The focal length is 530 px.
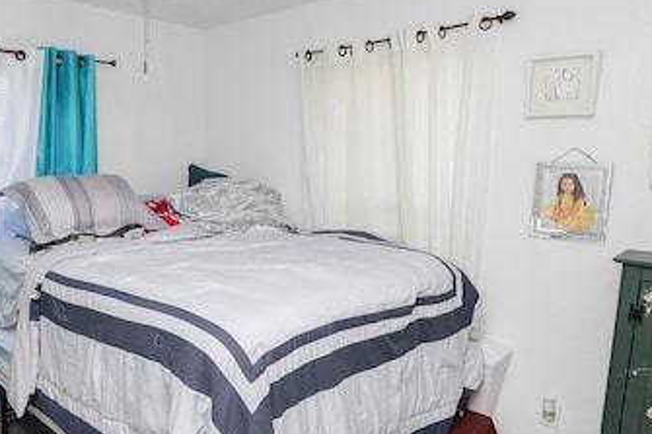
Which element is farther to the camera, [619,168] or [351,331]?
[619,168]

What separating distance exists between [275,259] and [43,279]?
3.20ft

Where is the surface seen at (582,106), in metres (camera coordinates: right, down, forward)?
(1.04, -0.46, 2.49)

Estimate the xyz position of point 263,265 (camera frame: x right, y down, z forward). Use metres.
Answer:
(-0.26, 0.19, 2.09)

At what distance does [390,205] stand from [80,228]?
5.46 ft

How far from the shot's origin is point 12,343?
7.49ft

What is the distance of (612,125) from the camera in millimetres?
2453

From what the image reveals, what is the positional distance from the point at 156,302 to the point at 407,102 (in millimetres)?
1764

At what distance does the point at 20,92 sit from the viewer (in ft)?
8.87

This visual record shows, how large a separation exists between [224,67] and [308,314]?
2522mm

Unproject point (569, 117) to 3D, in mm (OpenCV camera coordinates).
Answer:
(1002, -420, 2537)

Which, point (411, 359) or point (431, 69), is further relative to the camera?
point (431, 69)

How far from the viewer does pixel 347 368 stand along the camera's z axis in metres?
1.73

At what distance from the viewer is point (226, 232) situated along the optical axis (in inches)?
115

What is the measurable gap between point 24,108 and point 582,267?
2.89 meters

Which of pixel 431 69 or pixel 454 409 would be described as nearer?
pixel 454 409

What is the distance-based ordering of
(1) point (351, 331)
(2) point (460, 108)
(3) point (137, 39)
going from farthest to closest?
(3) point (137, 39)
(2) point (460, 108)
(1) point (351, 331)

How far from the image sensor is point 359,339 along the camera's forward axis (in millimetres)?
1805

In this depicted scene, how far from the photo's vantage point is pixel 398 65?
2.88 m

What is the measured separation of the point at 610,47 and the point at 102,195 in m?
2.41

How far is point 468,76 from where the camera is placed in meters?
2.70

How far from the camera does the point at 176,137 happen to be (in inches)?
145

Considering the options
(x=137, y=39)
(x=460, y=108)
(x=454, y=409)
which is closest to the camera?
(x=454, y=409)
